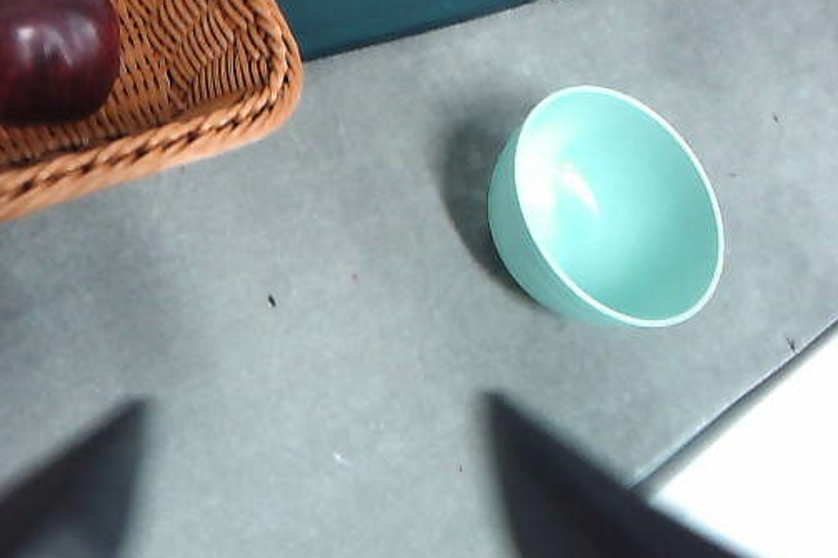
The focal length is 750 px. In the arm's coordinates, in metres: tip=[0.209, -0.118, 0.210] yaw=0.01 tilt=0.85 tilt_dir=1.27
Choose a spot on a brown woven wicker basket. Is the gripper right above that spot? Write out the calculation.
Brown woven wicker basket: at (175, 142)
Where the gripper would land: (159, 518)
Error right in the picture ~ -0.015 m (measured parallel to the ground, though from here the point appears right of the landing spot)
Error up in the picture ~ 0.120 m
Picture right, in the arm's axes = (cos(yaw), sin(yaw)) = (cos(0.01), sin(0.01)) = (1.000, 0.010)
Picture up, in the arm's axes = (-sin(yaw), cos(yaw)) = (-0.010, 1.000)
Move = error right * picture right + error up * picture up = -0.015 * (1.000, 0.010) + 0.120 * (-0.010, 1.000) = (-0.016, 0.120) m
Goal = tip + move = (0.209, -0.118) + (-0.016, 0.120) = (0.193, 0.002) m
Distance to move = sqrt((-0.016)**2 + 0.120**2) = 0.121 m
Lined up (within 0.02 m)? 0.121 >= 0.02, so no
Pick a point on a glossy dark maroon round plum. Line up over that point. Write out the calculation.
Glossy dark maroon round plum: at (34, 40)
Where the gripper would land: (159, 518)
Error right in the picture ~ -0.067 m
Error up in the picture ~ 0.148 m
Picture right, in the arm's axes = (cos(yaw), sin(yaw)) = (cos(0.01), sin(0.01)) = (1.000, 0.010)
Picture up, in the arm's axes = (-sin(yaw), cos(yaw)) = (-0.010, 1.000)
Move = error right * picture right + error up * picture up = -0.067 * (1.000, 0.010) + 0.148 * (-0.010, 1.000) = (-0.068, 0.147) m
Goal = tip + move = (0.209, -0.118) + (-0.068, 0.147) = (0.141, 0.029) m
Distance to move = sqrt((-0.068)**2 + 0.147**2) = 0.162 m
Already lined up (within 0.02 m)? 0.162 >= 0.02, so no
